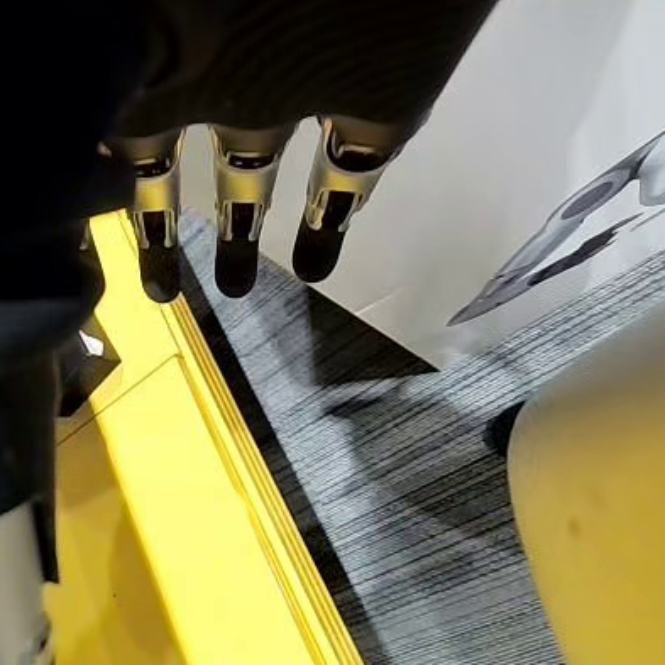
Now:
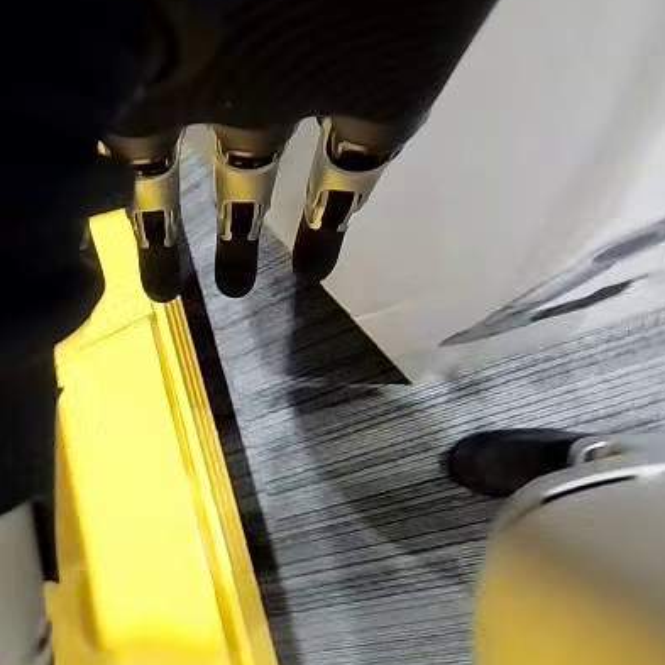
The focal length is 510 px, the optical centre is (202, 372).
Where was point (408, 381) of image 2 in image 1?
[435, 368]
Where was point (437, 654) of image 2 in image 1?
[527, 632]
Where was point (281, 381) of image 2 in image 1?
[312, 393]
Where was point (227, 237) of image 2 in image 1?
on the gripper
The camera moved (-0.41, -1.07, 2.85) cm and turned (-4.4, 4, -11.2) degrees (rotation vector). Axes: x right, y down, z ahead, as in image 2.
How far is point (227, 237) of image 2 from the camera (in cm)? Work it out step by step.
Match in image 1: it moves with the camera, so can't triangulate
Estimated depth ~ 14.6 cm
